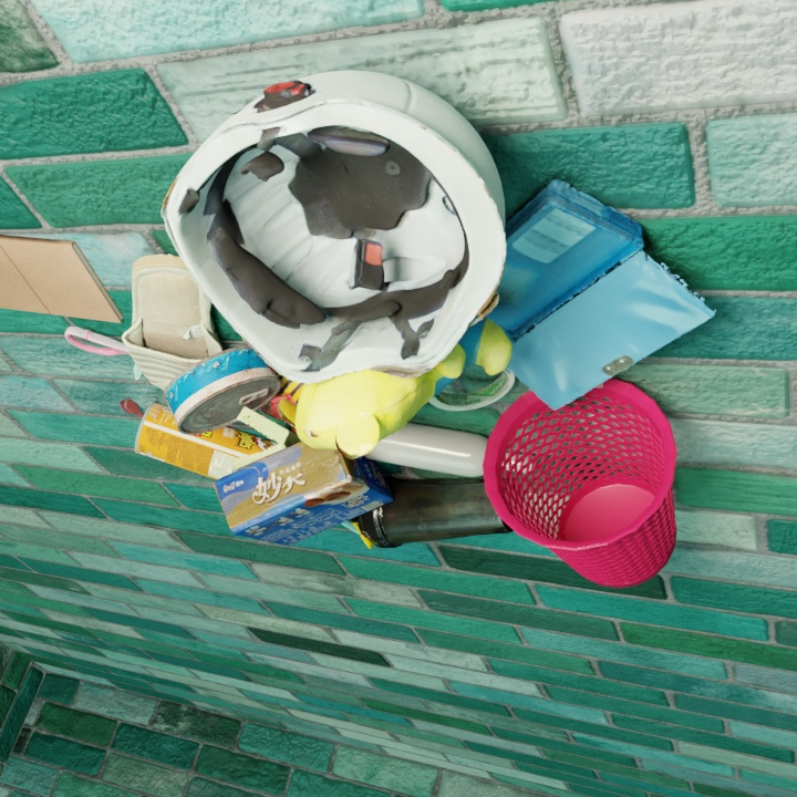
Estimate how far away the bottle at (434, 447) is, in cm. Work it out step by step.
Edges: (369, 453), (483, 472)
Actual size parallel to the image plane ≈ 13.6 cm
Size in the image = √((483 − 369)² + (472 − 453)²) = 116 px
Focal length ≈ 1020 px
Depth = focal length × actual size / size in the image = 1020 × 13.6 / 116 = 119.6 cm
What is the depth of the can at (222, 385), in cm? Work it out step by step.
Edges: (176, 423), (272, 368)
Actual size parallel to the image plane ≈ 12.6 cm
Size in the image = √((272 − 176)² + (423 − 368)²) = 111 px
Depth = focal length × actual size / size in the image = 1020 × 12.6 / 111 = 115.8 cm
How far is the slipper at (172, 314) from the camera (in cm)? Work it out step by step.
Edges: (132, 263), (198, 363)
Actual size parallel to the image plane ≈ 13.5 cm
Size in the image = √((198 − 132)² + (363 − 263)²) = 120 px
Depth = focal length × actual size / size in the image = 1020 × 13.5 / 120 = 114.8 cm
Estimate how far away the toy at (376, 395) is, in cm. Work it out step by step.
Edges: (295, 432), (511, 355)
Actual size parallel to the image plane ≈ 20.1 cm
Size in the image = √((511 − 295)² + (432 − 355)²) = 229 px
Depth = focal length × actual size / size in the image = 1020 × 20.1 / 229 = 89.5 cm
